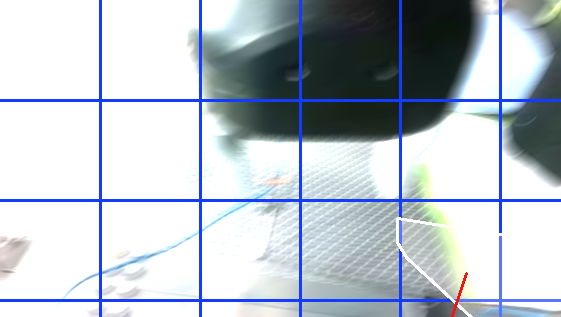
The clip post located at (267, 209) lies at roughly 54.5 cm from the camera.
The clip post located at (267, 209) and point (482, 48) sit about 111.6 cm from each other.
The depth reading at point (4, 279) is 51.8 cm.
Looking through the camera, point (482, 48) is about 131.7 cm away.
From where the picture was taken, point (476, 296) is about 65.5 cm away.
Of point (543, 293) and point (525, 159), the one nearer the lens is point (543, 293).
